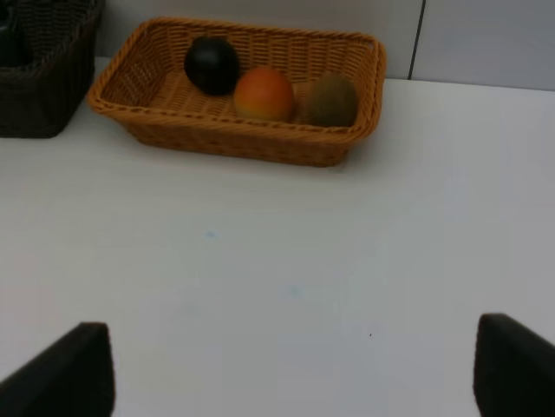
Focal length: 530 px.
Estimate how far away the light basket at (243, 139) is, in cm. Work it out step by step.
Actual size ≈ 29.8 cm
Edges: (95, 79), (381, 103)
Apparent size = sqrt((381 - 95)^2 + (103 - 79)^2) = 287 px
Depth = focal length * actual size / apparent size = 530 * 29.8 / 287 = 55.0 cm
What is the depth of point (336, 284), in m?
0.452
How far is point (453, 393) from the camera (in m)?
0.386
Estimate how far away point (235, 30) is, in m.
0.648
